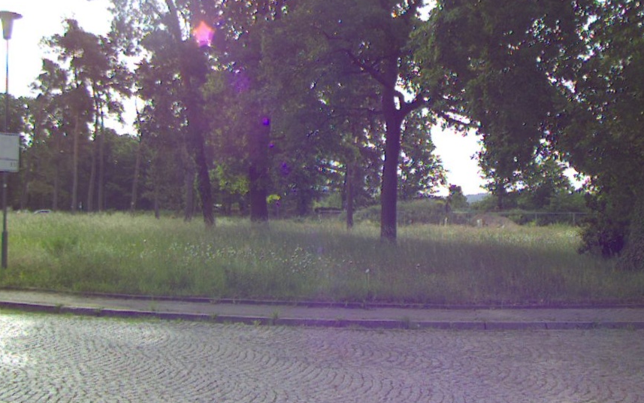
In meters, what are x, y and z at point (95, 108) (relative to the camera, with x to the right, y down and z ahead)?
(-24.36, -9.63, 79.14)

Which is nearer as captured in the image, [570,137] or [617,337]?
[617,337]

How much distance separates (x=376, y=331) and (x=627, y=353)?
3.12 metres

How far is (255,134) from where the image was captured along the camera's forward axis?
46245 millimetres

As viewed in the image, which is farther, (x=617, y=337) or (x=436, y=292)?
(x=436, y=292)

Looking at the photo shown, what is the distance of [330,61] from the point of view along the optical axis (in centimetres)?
2597

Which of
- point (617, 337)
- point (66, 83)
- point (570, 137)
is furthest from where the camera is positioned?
point (66, 83)

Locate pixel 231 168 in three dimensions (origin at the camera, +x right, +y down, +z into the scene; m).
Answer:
(-5.47, -1.88, 44.73)

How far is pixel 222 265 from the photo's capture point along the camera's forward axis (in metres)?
13.5

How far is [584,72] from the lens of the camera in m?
19.4

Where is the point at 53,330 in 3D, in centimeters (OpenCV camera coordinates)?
(-330, 153, 902)

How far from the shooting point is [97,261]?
47.6 ft

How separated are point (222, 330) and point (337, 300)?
324 centimetres

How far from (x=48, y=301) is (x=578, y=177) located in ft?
46.6

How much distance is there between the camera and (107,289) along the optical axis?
13.3m

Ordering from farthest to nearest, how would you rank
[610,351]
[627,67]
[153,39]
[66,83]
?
[66,83], [153,39], [627,67], [610,351]

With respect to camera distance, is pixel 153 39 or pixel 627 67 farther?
pixel 153 39

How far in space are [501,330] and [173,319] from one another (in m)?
4.56

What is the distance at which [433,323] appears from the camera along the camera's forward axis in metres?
10.6

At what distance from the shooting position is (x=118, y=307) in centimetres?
1173

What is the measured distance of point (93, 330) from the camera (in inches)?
365

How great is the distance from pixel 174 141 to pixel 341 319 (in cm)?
2882

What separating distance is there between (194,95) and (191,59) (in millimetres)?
1830
